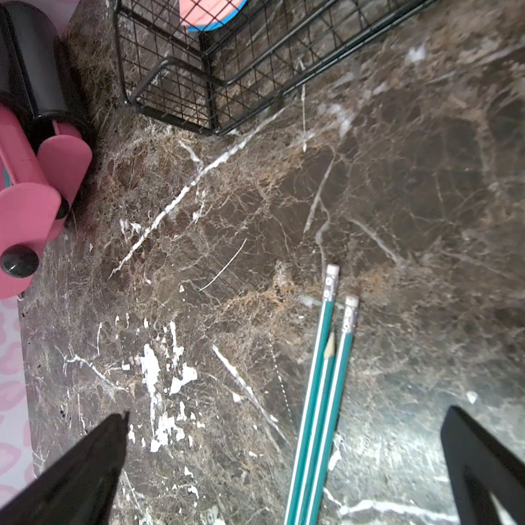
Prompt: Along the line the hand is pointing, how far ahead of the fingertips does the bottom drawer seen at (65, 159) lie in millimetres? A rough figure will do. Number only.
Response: 283

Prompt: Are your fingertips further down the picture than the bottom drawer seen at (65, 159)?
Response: yes

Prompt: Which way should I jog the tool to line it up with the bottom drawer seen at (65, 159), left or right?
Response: left

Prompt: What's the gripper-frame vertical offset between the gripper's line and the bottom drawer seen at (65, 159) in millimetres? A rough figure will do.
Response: up: 37

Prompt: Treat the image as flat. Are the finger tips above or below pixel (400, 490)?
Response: above

